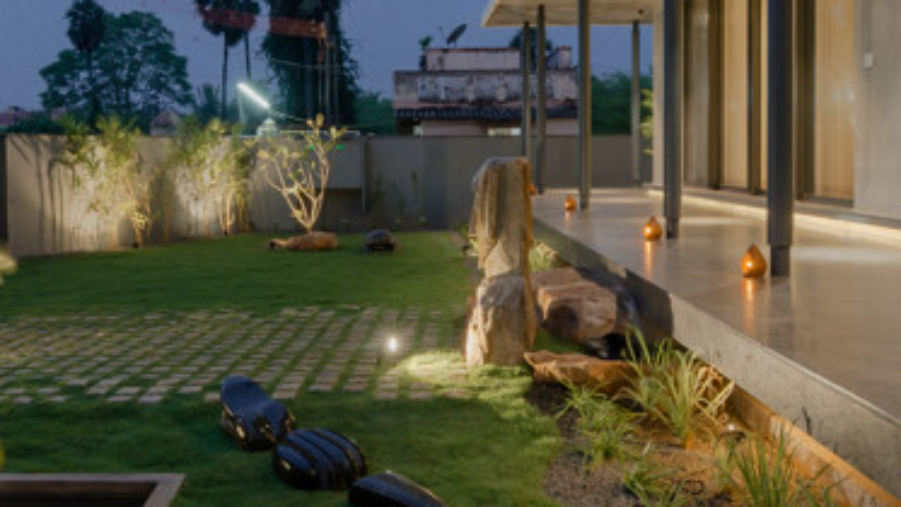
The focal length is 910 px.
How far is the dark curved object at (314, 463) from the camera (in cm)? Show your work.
Edges: (271, 458), (365, 459)
Actual span ≈ 35.7 cm
Apparent span = √((365 - 271)² + (459 - 458)²) = 94 px
Depth = focal length · actual span / apparent span = 910 · 35.7 / 94 = 345.6 cm
